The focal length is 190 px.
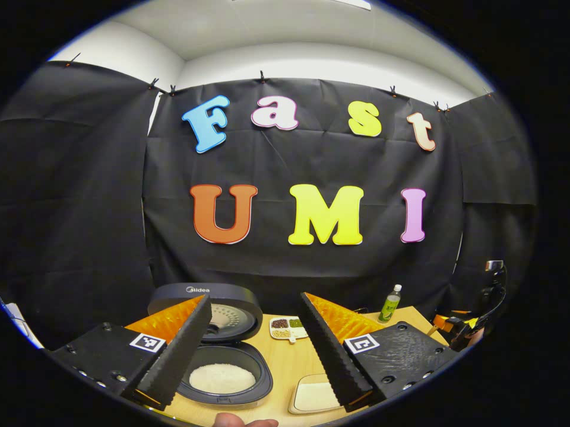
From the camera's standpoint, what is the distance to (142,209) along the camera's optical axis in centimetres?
74.2

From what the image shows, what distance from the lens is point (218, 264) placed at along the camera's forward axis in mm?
784

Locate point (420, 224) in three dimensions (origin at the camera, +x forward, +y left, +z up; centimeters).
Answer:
(73.7, -64.8, -5.4)

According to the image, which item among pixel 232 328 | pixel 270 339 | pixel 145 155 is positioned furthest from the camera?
pixel 145 155

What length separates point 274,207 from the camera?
2.621ft

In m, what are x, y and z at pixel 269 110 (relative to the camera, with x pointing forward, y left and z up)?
(0.790, 0.060, 0.568)

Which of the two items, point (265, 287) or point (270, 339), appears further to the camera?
point (265, 287)

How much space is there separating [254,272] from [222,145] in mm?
680

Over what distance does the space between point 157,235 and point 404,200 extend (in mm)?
1208

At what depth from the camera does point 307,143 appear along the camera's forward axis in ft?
2.599

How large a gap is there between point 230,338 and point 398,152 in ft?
3.421

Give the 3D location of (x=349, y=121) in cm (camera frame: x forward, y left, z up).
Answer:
(77.2, -31.9, 49.1)

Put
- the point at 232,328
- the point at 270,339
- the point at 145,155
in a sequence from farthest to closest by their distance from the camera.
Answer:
the point at 145,155 → the point at 270,339 → the point at 232,328

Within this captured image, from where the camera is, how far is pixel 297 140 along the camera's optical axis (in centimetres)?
79.3

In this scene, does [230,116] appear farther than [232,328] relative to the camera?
Yes

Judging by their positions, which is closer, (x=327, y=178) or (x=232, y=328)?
(x=232, y=328)

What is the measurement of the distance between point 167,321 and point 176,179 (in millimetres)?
880

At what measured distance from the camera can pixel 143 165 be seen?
72.2 cm

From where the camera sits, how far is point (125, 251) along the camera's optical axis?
61.8 cm

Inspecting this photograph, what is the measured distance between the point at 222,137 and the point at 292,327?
3.180ft

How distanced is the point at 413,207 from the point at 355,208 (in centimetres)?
30.5

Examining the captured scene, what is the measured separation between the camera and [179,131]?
2.594 ft

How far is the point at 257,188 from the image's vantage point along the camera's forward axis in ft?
2.627
